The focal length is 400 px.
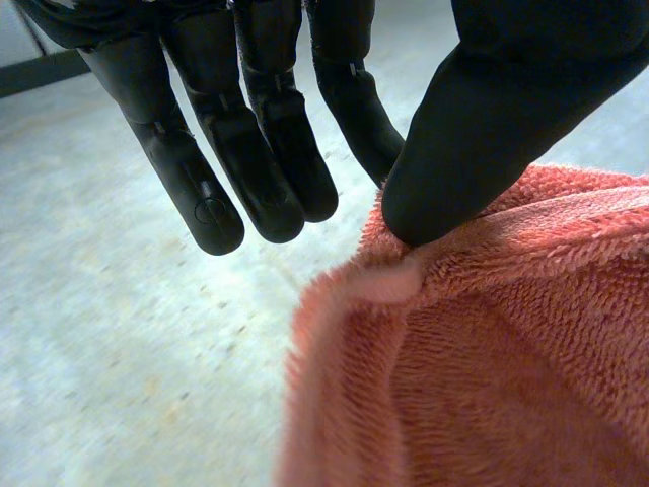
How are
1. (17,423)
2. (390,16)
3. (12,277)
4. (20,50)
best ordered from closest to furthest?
(17,423), (12,277), (20,50), (390,16)

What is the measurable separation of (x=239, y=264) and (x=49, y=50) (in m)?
0.866

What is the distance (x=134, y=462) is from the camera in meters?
0.591

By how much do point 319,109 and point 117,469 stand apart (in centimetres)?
93.6

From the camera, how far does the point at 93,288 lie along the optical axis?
76.1 cm

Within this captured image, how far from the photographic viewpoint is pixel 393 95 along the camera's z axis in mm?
1152

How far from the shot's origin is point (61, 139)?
100.5 cm

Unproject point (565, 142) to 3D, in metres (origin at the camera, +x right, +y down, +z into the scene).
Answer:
(0.638, -0.278, 1.051)

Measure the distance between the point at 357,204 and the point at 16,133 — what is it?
0.892m

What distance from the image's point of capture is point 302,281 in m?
0.786

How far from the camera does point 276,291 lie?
769mm

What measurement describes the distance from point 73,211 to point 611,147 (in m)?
1.338

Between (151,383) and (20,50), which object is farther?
(20,50)

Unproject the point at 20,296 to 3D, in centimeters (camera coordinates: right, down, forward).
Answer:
(-57.7, 9.4, 74.6)

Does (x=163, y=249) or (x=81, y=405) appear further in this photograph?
(x=163, y=249)

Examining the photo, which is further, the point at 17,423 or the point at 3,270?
the point at 3,270

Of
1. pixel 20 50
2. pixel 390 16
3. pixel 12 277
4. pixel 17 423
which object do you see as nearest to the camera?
pixel 17 423

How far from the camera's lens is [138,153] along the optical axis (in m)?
0.985

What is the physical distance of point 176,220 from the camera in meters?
0.864

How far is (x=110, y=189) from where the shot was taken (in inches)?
35.88

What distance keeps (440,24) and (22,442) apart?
160.5 cm

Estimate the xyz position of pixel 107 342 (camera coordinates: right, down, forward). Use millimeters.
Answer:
(-384, 169, 698)

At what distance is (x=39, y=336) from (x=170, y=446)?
324 mm
